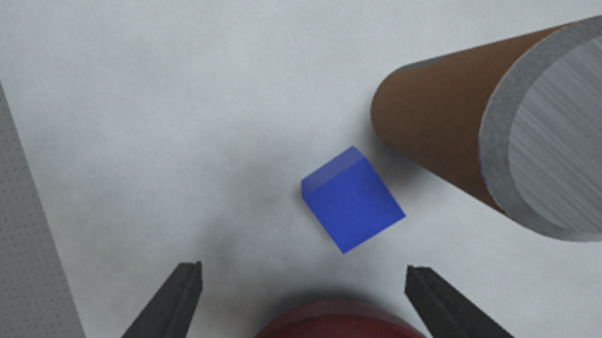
Prompt: How far ahead, along the approach direction, is the block at 351,200 from the gripper fingers?
Response: ~0.059 meters.

Prompt: What direction, left or right, puts the gripper in line with the can at 509,125?
Response: Right.

Prompt: Shift the hand to face the block at 351,200: how much over and up or down?
Response: Right 0.030 meters, up 0.010 meters.

Prompt: Say whether the surface at 551,247 is left of the gripper.
Response: No.

Prompt: how should u move the fingers to reach the surface at 347,167 (side, height, depth)
Response: Right 0.027 meters, up 0.027 meters, forward 0.060 meters.

Prompt: Give the vertical distance between the gripper's pointing direction and the can at 509,125 in the hand-mounted camera view.
Response: Up 0.060 meters.

